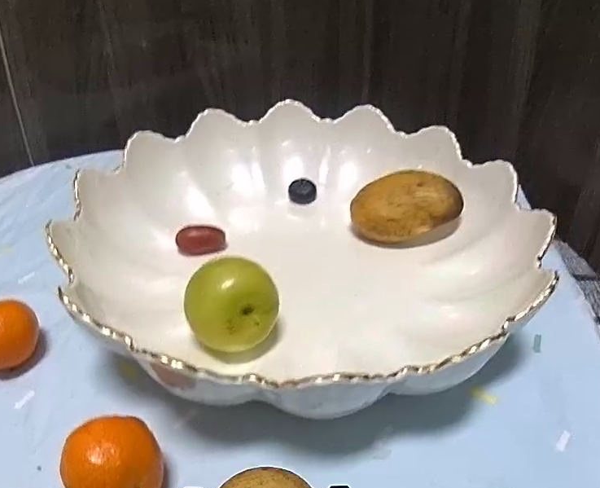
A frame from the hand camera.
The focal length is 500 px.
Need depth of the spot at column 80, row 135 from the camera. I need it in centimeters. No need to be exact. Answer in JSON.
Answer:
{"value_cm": 54}
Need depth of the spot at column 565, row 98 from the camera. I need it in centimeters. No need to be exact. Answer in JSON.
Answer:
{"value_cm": 39}
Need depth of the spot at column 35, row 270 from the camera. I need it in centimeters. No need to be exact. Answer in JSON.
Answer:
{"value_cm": 33}
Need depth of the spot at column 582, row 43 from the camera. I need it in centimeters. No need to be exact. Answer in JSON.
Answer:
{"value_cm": 36}
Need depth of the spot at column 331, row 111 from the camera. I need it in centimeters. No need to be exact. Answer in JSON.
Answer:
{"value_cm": 68}
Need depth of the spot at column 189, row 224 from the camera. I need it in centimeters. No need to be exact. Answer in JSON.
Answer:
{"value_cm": 36}
